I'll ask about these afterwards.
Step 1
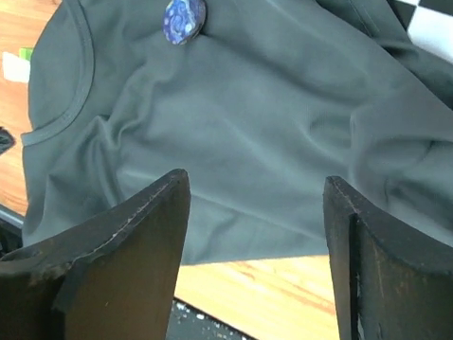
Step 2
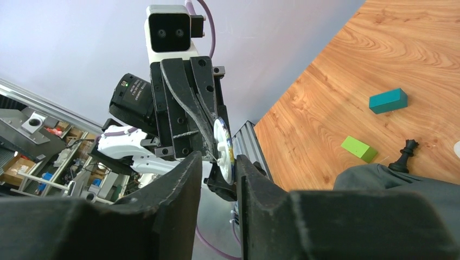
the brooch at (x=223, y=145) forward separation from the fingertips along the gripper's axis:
5 mm
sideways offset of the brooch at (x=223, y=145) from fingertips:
right 3 mm
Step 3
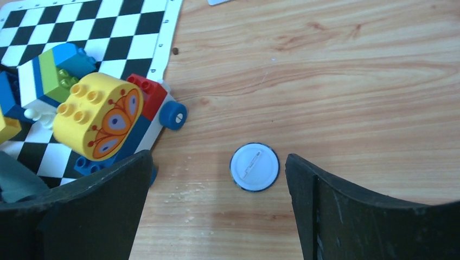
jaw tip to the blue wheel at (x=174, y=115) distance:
84 mm
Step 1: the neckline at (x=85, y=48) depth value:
356 mm
